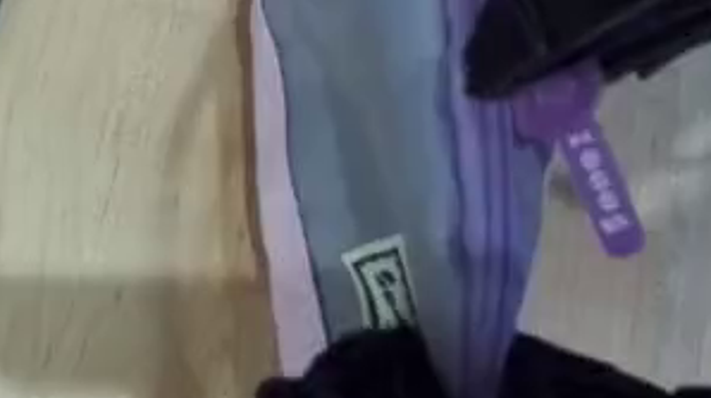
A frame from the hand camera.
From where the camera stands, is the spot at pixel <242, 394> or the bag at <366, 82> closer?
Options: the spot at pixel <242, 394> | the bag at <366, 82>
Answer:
the bag at <366, 82>
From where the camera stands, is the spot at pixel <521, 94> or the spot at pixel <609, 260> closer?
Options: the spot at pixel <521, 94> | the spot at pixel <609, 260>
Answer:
the spot at pixel <521, 94>
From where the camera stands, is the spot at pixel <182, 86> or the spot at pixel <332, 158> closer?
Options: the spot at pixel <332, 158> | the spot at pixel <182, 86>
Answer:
the spot at pixel <332, 158>
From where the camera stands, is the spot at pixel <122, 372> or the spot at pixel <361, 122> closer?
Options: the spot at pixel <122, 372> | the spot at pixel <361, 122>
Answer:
the spot at pixel <361, 122>
